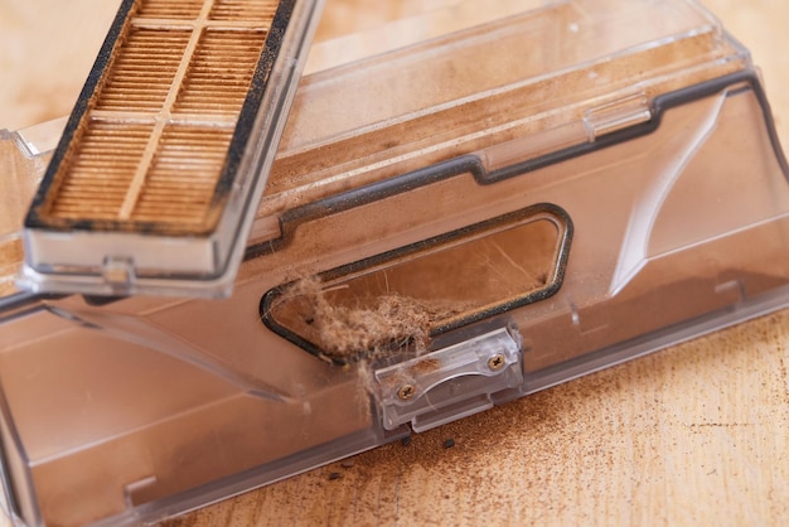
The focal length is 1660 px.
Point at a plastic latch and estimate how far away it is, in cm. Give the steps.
Location: (450, 381)
Endpoints: (381, 409), (521, 353)
Apparent size = sqrt((521 - 381)^2 + (409 - 353)^2) = 151 px
Real size ≈ 3.9 cm
Depth = focal length * real size / apparent size = 1660 * 3.9 / 151 = 42.9 cm
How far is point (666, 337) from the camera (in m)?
0.453
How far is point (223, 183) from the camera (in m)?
0.385
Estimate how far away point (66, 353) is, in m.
0.405
